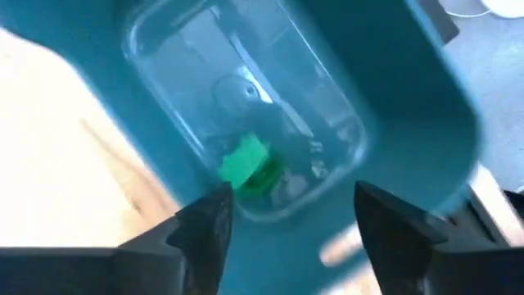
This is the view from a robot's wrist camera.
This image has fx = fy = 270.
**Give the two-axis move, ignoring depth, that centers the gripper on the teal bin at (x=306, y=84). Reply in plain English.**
Shift it 19 mm to the right and 32 mm up.

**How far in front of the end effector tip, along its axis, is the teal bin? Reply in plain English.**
99 mm.

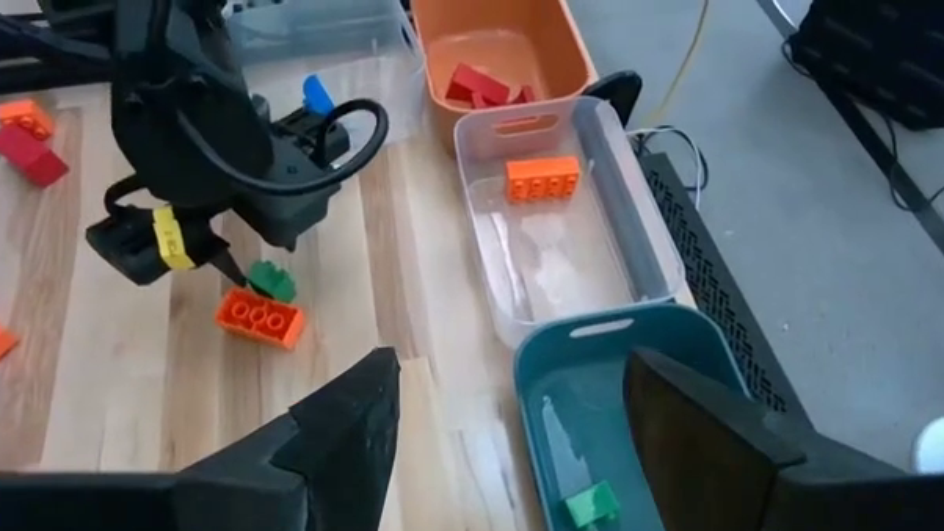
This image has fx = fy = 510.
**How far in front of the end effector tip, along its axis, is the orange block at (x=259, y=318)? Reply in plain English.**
287 mm.

